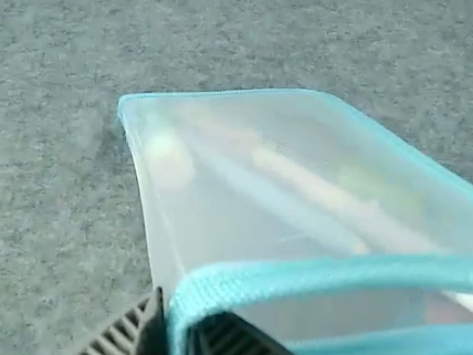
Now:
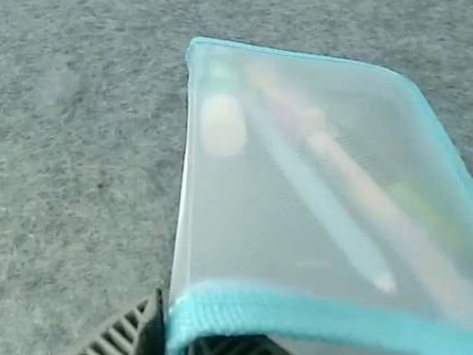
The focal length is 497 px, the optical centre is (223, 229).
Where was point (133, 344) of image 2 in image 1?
on the gripper
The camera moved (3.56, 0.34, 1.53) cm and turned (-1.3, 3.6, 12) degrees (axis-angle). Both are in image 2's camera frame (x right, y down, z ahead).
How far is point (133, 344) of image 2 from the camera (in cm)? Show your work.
In image 1: it moves with the camera, so can't triangulate
Depth ~ 10.6 cm
